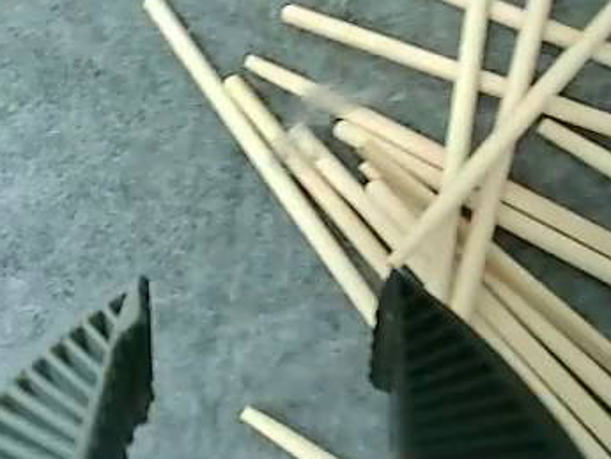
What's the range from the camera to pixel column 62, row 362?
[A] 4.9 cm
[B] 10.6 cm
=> [B] 10.6 cm
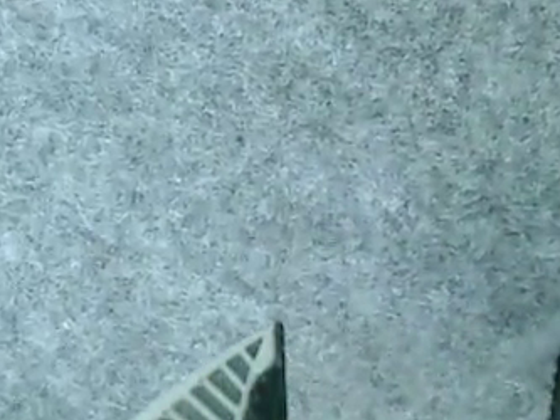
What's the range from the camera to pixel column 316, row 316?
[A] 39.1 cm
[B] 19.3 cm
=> [B] 19.3 cm
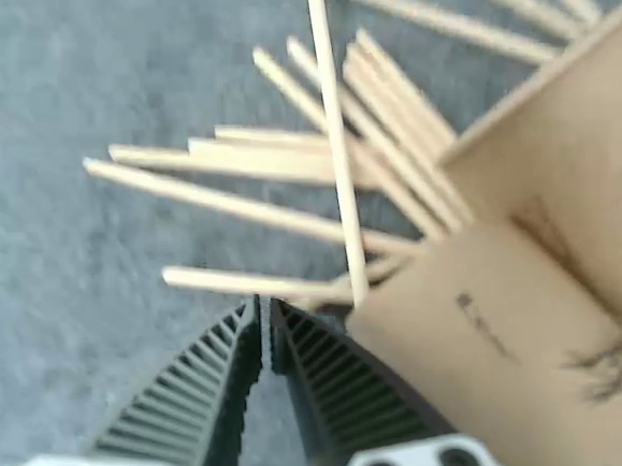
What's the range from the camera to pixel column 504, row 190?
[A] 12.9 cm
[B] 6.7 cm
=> [A] 12.9 cm
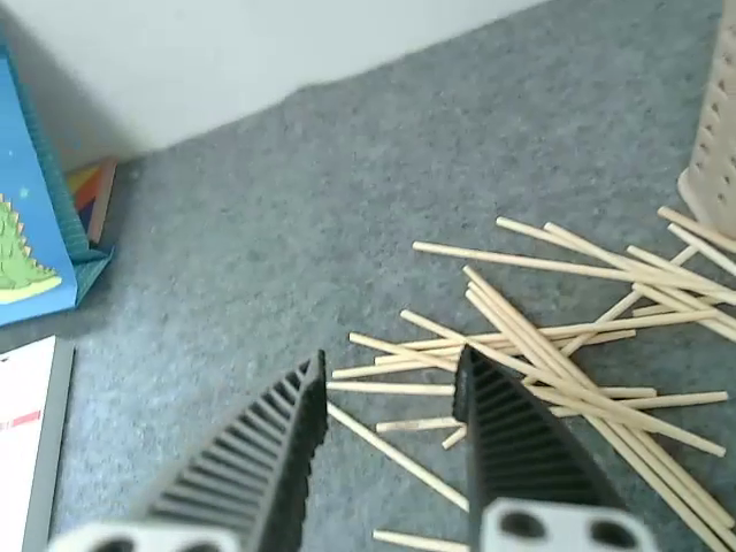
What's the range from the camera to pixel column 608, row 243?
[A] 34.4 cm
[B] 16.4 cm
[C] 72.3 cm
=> [A] 34.4 cm
